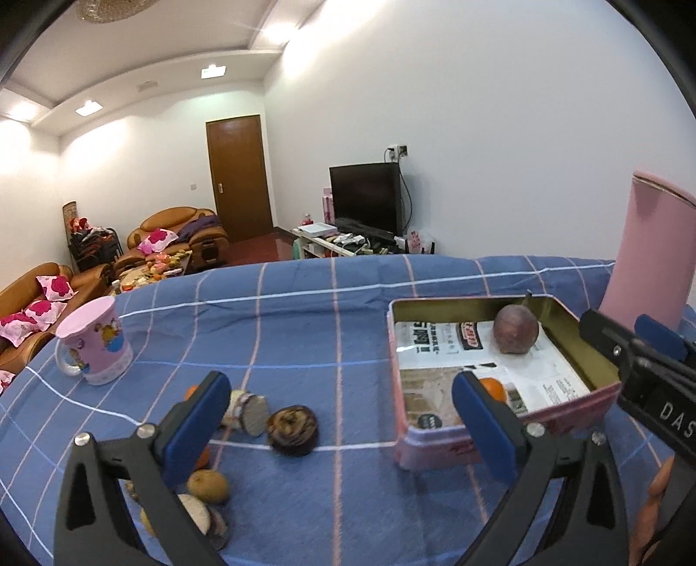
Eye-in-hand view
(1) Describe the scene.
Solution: A table with a checked cloth holds a mug, an open tin with a round fruit inside, and several small round items. Dark gripper fingers with blue pads reach in from the bottom and right. Behind the table is a living room with brown sofas, a television and a wooden door.
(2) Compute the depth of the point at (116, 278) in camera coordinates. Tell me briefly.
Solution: Depth: 93 inches.
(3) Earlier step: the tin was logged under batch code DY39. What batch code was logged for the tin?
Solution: DY39
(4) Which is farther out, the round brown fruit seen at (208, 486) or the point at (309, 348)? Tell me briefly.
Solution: The farther one is the point at (309, 348).
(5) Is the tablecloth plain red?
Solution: No, it's blue with stripes.
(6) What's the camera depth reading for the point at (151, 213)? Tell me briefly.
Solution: Estimated at 124 inches.
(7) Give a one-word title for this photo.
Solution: Tabletop
